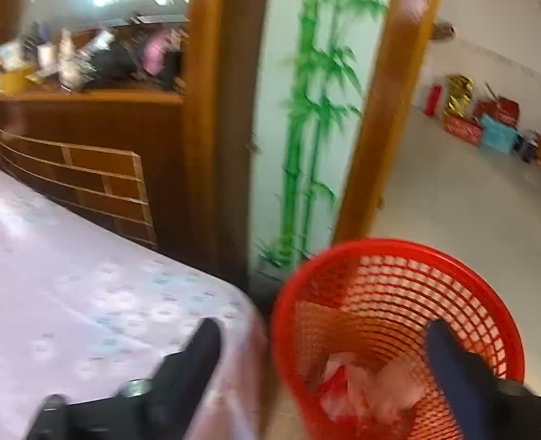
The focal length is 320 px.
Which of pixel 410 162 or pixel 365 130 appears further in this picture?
pixel 410 162

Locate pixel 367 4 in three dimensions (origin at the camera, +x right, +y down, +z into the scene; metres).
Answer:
(0.125, -0.315, 0.370)

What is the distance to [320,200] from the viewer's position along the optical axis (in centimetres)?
60.6

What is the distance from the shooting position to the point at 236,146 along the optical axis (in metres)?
0.539

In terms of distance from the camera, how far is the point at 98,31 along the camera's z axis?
0.580m

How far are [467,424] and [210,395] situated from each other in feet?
0.624

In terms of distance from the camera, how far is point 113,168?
1.823ft

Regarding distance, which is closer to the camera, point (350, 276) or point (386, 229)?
point (350, 276)

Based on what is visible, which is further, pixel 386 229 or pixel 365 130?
pixel 386 229

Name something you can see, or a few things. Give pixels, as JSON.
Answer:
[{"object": "red mesh basket", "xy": [397, 349]}, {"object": "cloth-covered table", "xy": [42, 282]}]

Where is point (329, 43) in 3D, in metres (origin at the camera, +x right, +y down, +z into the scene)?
(0.079, -0.271, 0.430)

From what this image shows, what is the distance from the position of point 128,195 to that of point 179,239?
0.447 ft

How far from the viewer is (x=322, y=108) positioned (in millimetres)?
498

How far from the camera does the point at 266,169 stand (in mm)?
614

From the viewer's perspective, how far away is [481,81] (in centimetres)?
283.8

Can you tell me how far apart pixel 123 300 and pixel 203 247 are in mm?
343

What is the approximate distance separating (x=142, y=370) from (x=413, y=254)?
0.873 feet

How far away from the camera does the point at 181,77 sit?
0.422 meters
